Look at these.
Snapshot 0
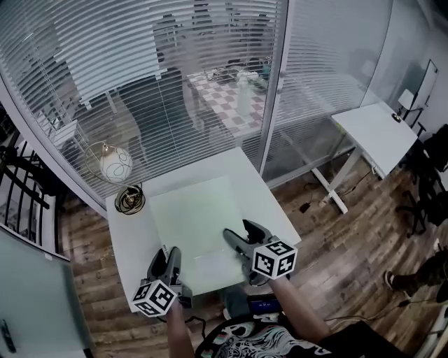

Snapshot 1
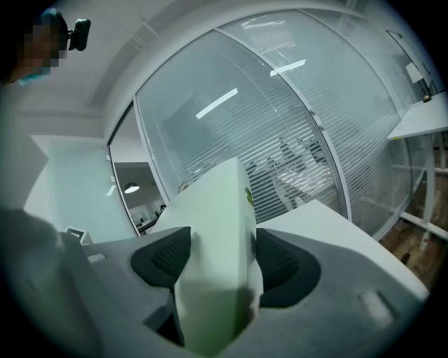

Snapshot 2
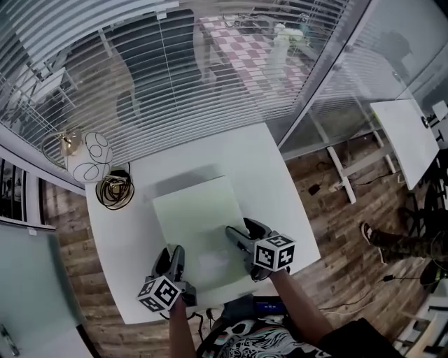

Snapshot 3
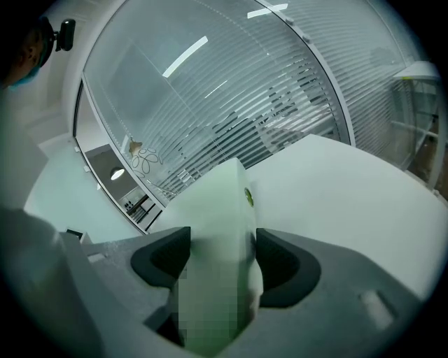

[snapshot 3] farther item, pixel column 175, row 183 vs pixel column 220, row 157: pixel column 175, row 183
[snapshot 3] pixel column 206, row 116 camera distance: 357 millimetres
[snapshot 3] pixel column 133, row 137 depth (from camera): 453 millimetres
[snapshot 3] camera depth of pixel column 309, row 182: 167 millimetres
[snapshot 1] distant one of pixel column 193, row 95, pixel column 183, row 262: pixel column 193, row 95
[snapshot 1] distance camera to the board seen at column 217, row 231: 87 millimetres
